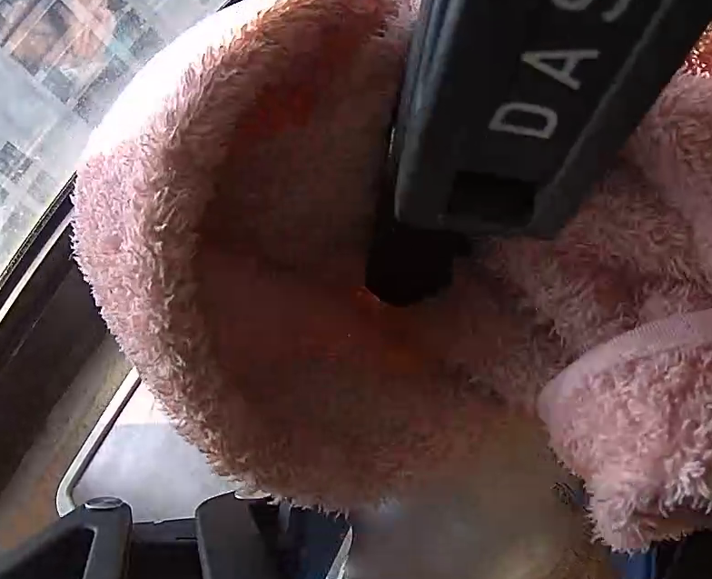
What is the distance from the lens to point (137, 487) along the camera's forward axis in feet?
0.980

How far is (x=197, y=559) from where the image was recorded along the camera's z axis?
9.7 centimetres

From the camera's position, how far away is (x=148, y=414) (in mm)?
322

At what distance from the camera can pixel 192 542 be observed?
0.098 m

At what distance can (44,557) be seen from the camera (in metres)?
0.084

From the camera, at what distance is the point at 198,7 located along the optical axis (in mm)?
432
